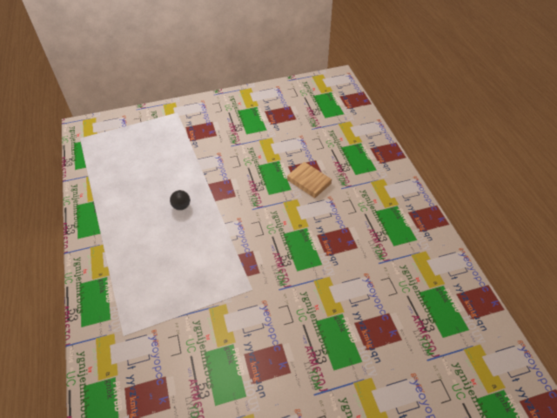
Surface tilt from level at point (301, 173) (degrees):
0 deg
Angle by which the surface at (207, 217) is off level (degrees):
0 deg
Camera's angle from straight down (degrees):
39 deg
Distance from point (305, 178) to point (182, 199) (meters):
0.25 m
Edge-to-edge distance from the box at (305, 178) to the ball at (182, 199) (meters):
0.20 m
